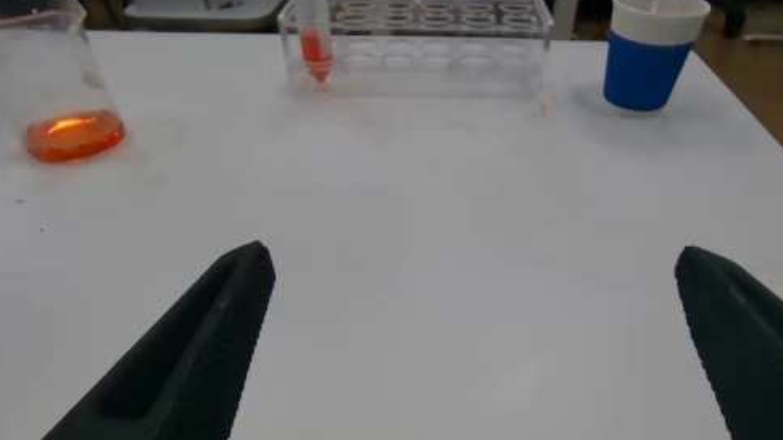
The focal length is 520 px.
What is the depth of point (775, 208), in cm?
38.7
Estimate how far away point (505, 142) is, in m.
0.448
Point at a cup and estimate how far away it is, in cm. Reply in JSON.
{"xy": [656, 28], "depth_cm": 42.3}
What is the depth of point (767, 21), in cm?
293.2
